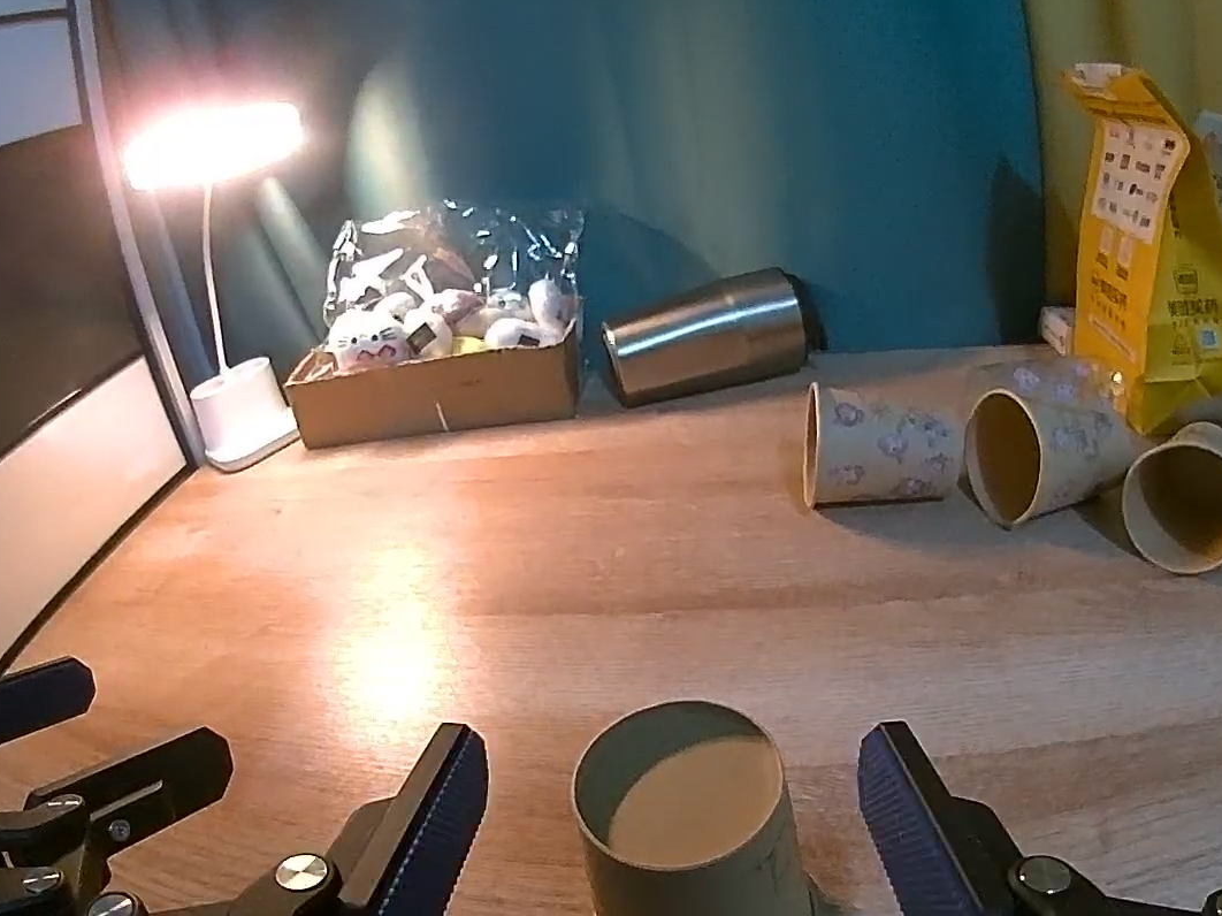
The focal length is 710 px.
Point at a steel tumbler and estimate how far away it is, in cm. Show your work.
Location: (707, 352)
Opposite edges: (697, 287), (722, 389)
Span in pixels = sqrt((722 - 697)**2 + (389 - 287)**2) = 105 px
Real span ~ 8.5 cm
Depth = focal length * real span / span in pixels = 710 * 8.5 / 105 = 57.5 cm
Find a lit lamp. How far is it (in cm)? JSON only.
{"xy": [221, 137], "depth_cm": 42.8}
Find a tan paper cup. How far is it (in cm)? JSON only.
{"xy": [697, 856], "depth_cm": 15.3}
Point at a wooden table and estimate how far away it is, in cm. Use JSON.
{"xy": [566, 577], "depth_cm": 38.6}
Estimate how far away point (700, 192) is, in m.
0.571
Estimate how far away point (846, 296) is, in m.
0.600
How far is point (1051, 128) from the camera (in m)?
0.492
